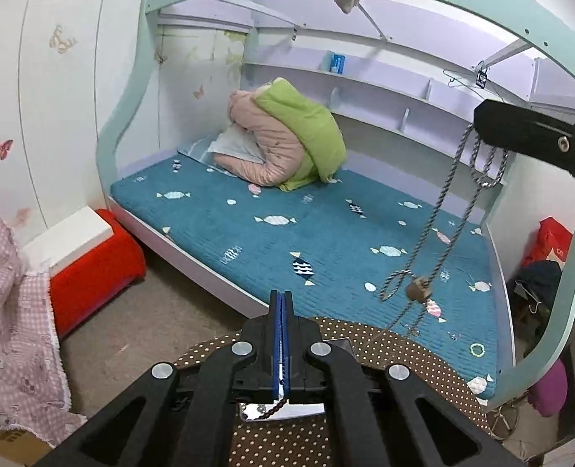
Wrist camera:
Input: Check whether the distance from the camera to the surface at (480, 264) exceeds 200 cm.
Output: no
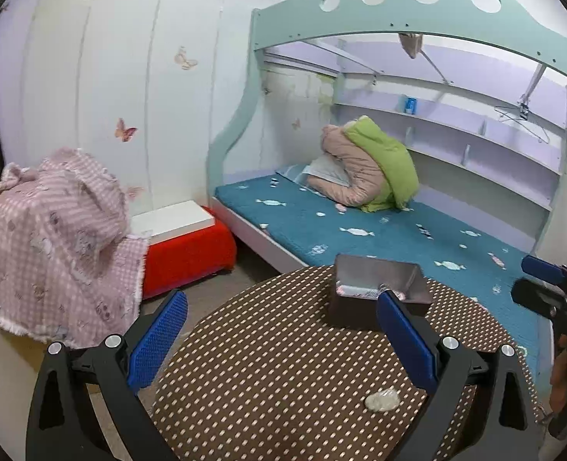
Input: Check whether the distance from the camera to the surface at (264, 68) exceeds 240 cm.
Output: no
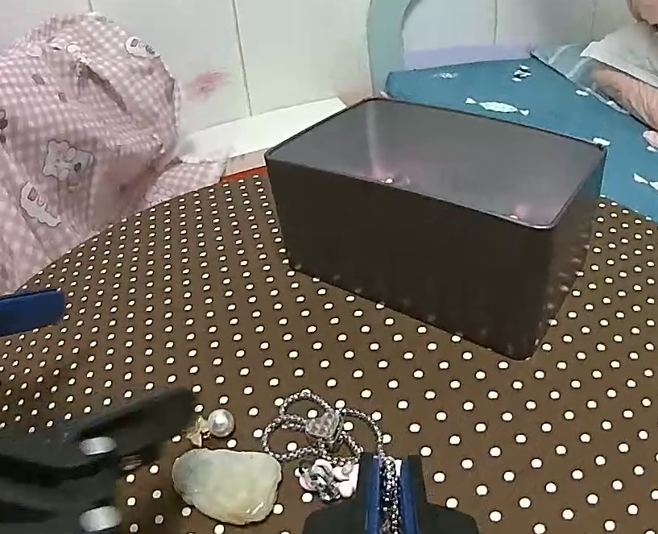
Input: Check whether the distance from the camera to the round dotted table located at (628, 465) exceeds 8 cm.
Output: yes
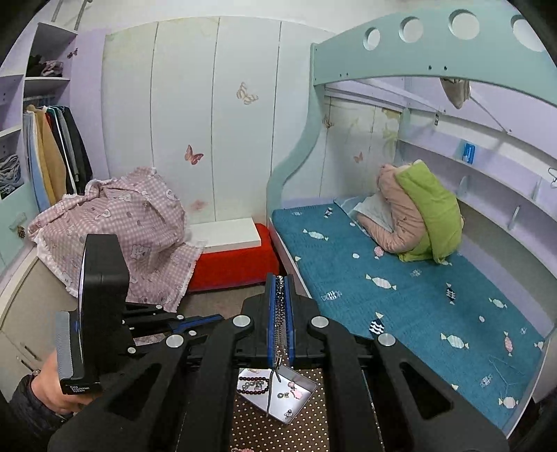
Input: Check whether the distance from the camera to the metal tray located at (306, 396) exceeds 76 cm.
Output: no
